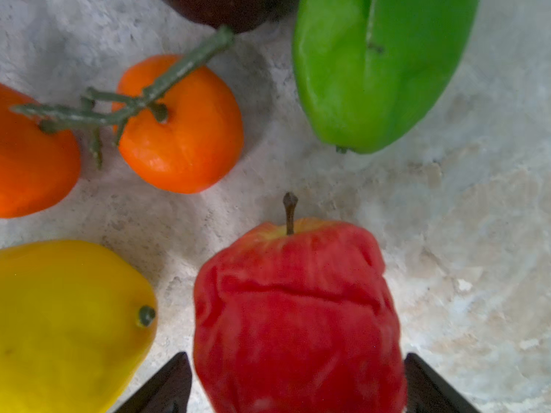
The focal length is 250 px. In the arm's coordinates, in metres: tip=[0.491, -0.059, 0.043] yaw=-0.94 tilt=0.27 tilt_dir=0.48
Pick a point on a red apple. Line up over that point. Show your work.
Red apple: pixel (291, 300)
Where the gripper would land: (290, 317)
Error right in the picture ≈ -0.002 m
Error up in the picture ≈ 0.039 m
Picture right, in the arm's axes = (cos(yaw), sin(yaw)) = (cos(-0.94), sin(-0.94)) = (0.590, -0.808)
Picture up, in the arm's axes = (-sin(yaw), cos(yaw)) = (0.808, 0.590)
Move = error right × picture right + error up × picture up = -0.002 × (0.590, -0.808) + 0.039 × (0.808, 0.590) = (0.030, 0.025) m
Target = tip + move = (0.491, -0.059) + (0.030, 0.025) = (0.521, -0.034) m
Distance to move = √(0.030² + 0.025²) = 0.039 m
Lined up before the move (within 0.02 m)? 0.039 ≥ 0.02, so no
